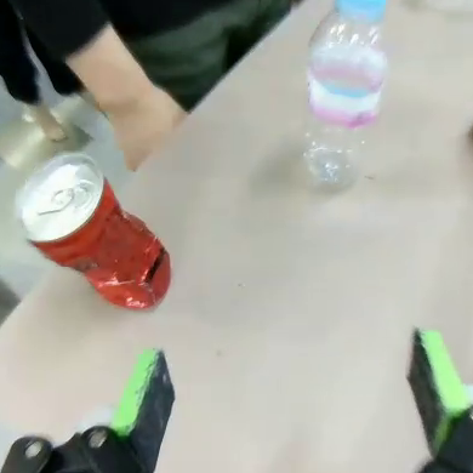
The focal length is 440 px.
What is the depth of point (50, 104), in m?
1.653
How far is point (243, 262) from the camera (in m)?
0.320
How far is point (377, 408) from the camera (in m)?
0.262
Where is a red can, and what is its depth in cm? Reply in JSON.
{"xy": [92, 234], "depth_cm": 20.6}
